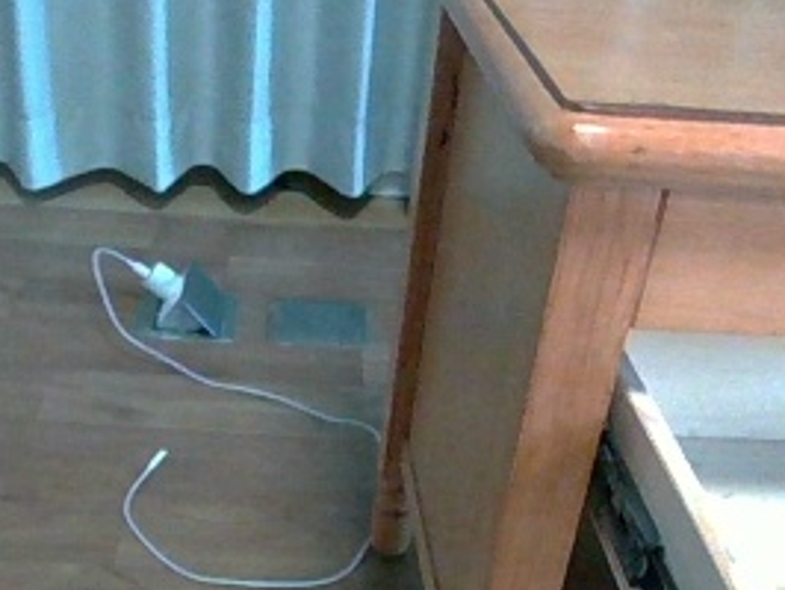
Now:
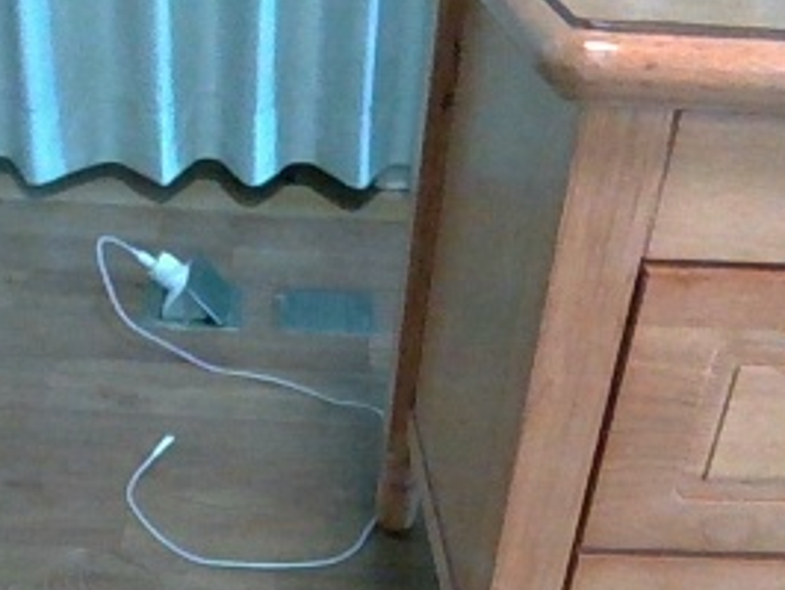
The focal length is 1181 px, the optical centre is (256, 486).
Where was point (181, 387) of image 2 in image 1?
[176, 400]
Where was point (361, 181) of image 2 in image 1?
[355, 189]
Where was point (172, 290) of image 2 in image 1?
[167, 301]
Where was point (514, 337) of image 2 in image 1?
[503, 390]
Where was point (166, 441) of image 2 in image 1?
[160, 455]
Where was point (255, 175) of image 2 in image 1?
[250, 182]
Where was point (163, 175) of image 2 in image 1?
[159, 181]
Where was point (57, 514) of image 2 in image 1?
[53, 530]
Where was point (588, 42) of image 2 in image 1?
[577, 125]
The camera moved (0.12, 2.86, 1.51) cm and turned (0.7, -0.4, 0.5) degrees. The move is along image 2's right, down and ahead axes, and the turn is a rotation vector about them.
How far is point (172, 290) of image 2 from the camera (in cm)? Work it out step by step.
Match in image 1: (167, 301)
Lens distortion: small
Without the rotation = (167, 301) rotated by (-0.7, 0.4, -0.5) degrees = (174, 317)
Disparity in y = 317 - 290 = 27 px
Pixels from centre = 317 - 486 = -169 px
Depth = (focal length * move down - pixels from centre * move ahead) / disparity = (1181 * 2.86 - (-169) * 1.51) / 27 = (3377.66 - (-255.19)) / 27 = 3632.85 / 27 = 134.5 cm
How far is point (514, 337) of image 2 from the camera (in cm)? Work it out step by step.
Match in image 1: (503, 390)
Lens distortion: small
Without the rotation = (503, 390) rotated by (-0.7, 0.4, -0.5) degrees = (511, 402)
Disparity in y = 402 - 337 = 65 px
Pixels from centre = 402 - 486 = -84 px
Depth = (focal length * move down - pixels from centre * move ahead) / disparity = (1181 * 2.86 - (-84) * 1.51) / 65 = (3377.66 - (-126.84)) / 65 = 3504.5 / 65 = 53.9 cm
